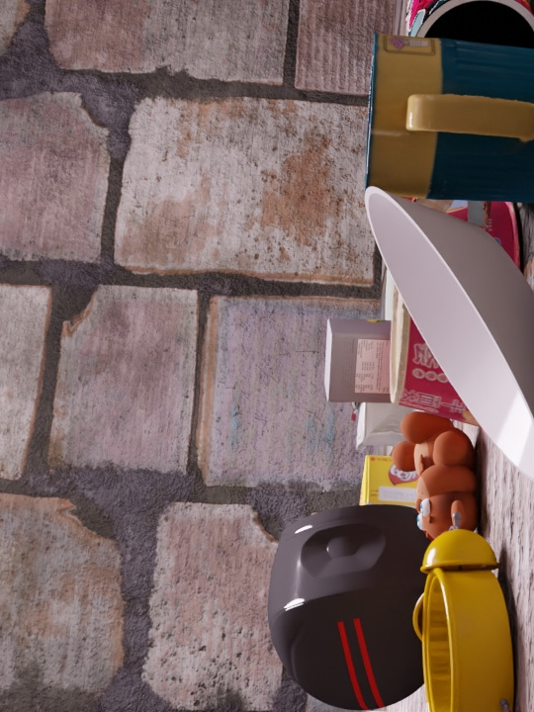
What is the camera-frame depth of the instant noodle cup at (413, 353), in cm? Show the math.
Edge pixels: (470, 203), (413, 408)
Real span across the line of sight ≈ 15.6 cm
Span in pixels = sqrt((470 - 413)^2 + (408 - 203)^2) = 213 px
Focal length ≈ 910 px
Depth = focal length * real span / span in pixels = 910 * 15.6 / 213 = 66.6 cm
